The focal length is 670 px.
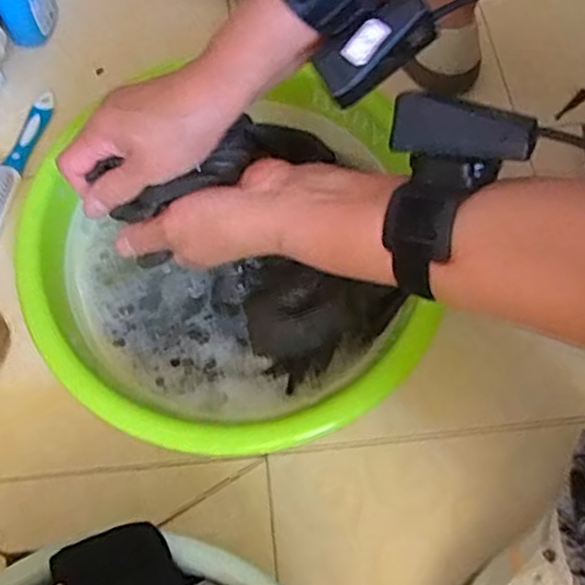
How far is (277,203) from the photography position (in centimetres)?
37.7

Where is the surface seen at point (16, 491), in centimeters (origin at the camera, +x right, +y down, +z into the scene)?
(-23.5, 16.6, 59.0)

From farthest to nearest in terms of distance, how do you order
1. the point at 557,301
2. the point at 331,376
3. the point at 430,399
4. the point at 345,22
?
the point at 430,399
the point at 331,376
the point at 345,22
the point at 557,301

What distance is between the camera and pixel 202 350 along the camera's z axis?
0.575m

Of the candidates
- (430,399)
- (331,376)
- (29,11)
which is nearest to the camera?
(331,376)

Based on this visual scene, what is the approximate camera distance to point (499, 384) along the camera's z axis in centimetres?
61.4

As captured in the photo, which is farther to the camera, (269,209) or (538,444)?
(538,444)

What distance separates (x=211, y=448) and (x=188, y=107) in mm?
239

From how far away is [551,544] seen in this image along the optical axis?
1.660 ft

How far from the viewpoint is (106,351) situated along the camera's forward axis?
575 millimetres

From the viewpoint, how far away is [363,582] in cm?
55.7

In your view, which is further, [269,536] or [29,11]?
[29,11]

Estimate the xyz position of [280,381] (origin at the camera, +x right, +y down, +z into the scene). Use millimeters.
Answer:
(-11, 70, 562)

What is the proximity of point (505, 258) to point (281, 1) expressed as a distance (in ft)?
0.619

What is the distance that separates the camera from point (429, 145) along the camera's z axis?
1.128 ft

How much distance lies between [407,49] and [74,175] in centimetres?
22.1

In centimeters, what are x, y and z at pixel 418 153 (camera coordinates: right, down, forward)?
(6.6, -7.4, 35.0)

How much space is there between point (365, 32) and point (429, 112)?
0.192 ft

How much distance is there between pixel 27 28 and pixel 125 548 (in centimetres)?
56.7

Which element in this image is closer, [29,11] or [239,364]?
[239,364]

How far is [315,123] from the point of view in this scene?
63.4 centimetres

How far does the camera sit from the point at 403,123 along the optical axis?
1.138 ft

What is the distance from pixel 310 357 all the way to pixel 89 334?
190 millimetres
